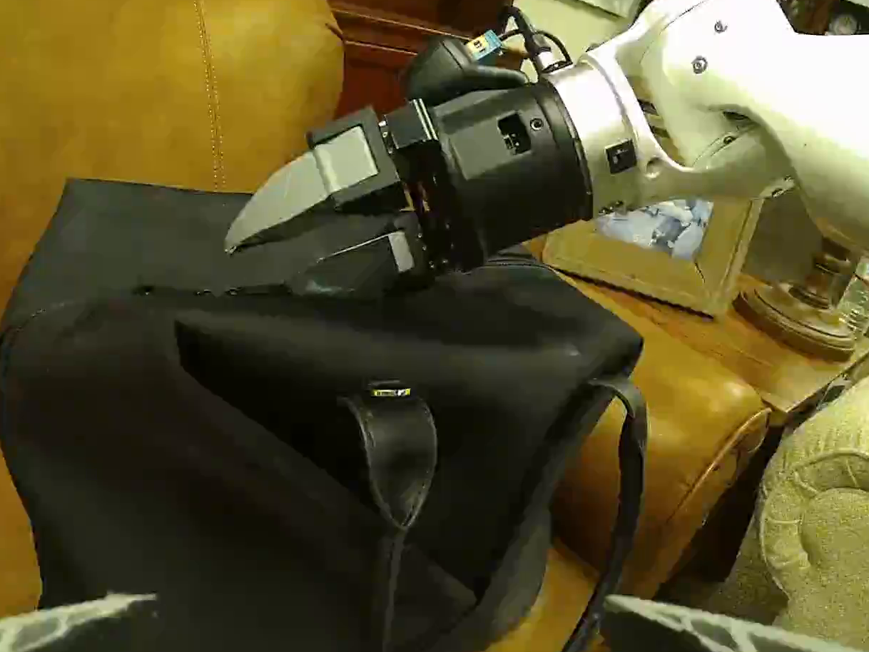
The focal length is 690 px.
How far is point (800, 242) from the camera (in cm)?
110.1
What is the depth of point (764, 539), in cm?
79.9
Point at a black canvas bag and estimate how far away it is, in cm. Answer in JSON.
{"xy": [195, 464], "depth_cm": 30.3}
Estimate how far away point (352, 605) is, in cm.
36.2
